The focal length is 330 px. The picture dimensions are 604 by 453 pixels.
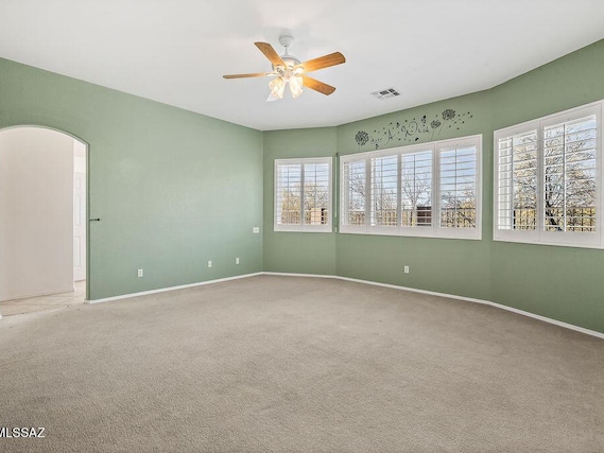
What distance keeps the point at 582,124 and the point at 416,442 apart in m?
3.82

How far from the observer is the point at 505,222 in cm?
455

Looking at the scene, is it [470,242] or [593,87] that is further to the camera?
[470,242]

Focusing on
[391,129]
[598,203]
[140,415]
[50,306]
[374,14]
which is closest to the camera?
[140,415]

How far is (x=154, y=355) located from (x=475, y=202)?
15.2ft

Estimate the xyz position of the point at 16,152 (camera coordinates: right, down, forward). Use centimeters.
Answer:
(-421, -110, 469)

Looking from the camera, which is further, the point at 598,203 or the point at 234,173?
the point at 234,173

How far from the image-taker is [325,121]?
6271mm

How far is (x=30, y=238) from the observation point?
4.87m

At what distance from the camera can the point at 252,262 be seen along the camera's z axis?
6.78 metres

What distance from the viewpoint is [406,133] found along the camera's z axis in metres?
5.65

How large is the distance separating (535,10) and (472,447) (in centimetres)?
347

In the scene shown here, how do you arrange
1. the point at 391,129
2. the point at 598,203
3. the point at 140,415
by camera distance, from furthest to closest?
the point at 391,129
the point at 598,203
the point at 140,415

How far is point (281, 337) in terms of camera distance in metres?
3.30

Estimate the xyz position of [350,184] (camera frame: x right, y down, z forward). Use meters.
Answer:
(0.93, -0.82, 6.39)

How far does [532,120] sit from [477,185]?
1.06 meters

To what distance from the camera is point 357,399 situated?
2.20 m

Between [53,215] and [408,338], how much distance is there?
5477mm

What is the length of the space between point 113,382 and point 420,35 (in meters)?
4.09

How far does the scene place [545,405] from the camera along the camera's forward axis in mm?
2173

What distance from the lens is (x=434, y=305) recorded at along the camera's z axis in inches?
185

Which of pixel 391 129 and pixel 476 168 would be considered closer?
pixel 476 168

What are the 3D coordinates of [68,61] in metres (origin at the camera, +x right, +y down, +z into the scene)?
(-2.76, -1.96, 3.78)
